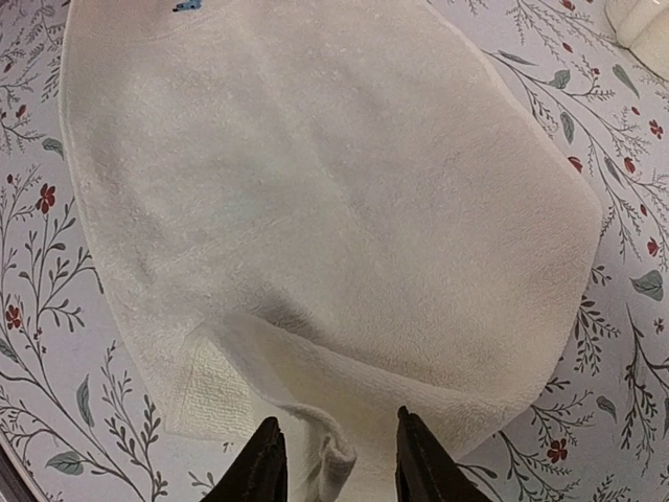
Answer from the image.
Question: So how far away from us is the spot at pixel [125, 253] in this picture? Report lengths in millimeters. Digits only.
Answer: 161

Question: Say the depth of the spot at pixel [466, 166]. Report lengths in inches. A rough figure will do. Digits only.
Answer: 7

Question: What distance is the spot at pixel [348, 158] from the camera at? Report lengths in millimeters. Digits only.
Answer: 172

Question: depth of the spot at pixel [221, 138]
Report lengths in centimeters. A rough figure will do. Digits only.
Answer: 17

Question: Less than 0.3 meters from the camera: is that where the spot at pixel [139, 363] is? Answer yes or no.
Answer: yes

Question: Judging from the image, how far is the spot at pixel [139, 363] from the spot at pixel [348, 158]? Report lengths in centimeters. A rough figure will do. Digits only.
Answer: 15

